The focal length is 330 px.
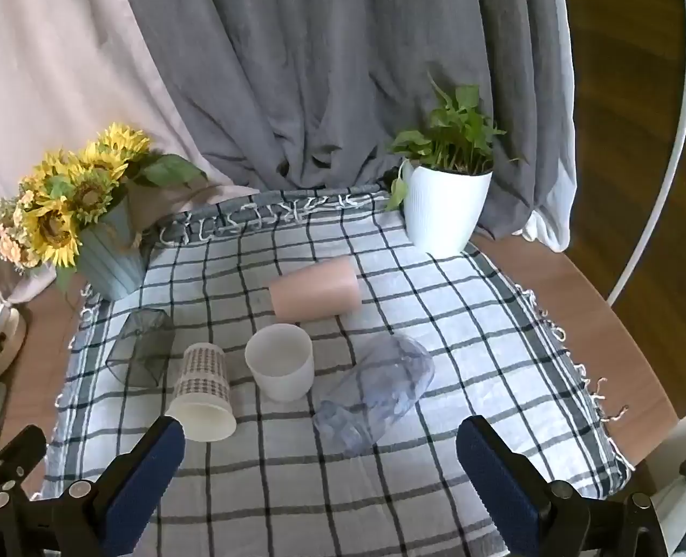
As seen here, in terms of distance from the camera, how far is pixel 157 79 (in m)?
0.455

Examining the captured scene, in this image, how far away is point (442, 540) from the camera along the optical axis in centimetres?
22.9

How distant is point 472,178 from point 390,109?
0.798ft

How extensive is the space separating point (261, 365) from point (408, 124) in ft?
1.716

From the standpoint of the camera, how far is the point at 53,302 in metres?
0.498

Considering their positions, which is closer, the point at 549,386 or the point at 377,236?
the point at 549,386

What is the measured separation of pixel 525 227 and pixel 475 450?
0.613 metres

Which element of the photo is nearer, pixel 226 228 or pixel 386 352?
pixel 386 352

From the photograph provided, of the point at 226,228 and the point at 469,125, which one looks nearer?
the point at 469,125

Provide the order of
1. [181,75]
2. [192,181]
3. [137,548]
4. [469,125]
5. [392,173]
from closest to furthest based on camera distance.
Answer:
[137,548]
[469,125]
[181,75]
[192,181]
[392,173]

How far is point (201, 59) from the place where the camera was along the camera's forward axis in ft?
1.310

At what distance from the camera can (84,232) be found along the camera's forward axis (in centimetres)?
36.7

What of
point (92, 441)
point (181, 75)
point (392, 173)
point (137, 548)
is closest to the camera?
point (137, 548)

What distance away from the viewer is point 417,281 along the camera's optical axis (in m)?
0.499

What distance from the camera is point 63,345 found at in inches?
16.23

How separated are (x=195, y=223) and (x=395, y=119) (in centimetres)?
43.4

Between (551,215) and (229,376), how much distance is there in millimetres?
647

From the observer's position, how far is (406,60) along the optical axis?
472 mm

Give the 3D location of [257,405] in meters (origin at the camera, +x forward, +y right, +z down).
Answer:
(0.347, -0.097, 0.142)

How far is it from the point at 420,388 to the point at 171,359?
0.322m

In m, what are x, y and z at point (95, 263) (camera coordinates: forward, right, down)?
(0.416, -0.385, -0.037)

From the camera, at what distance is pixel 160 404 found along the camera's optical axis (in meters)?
0.341

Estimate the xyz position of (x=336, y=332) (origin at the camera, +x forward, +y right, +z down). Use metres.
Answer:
(0.426, -0.008, 0.070)
